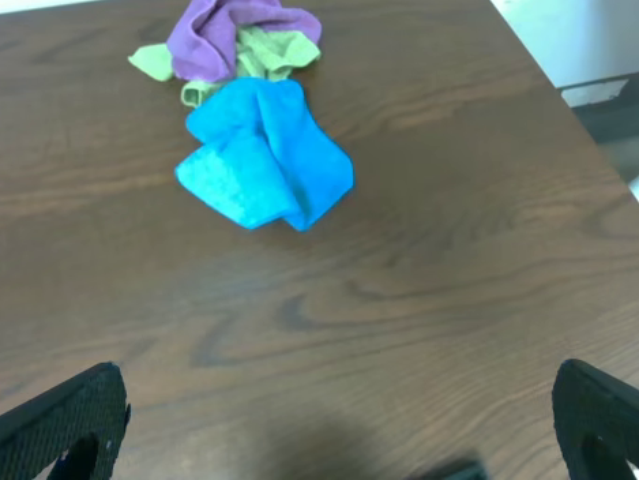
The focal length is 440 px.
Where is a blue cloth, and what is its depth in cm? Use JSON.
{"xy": [269, 168], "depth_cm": 47.9}
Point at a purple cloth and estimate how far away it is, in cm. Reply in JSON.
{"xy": [202, 42], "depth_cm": 50.9}
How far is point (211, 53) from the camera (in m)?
0.517
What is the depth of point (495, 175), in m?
0.567
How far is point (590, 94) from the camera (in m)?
1.336
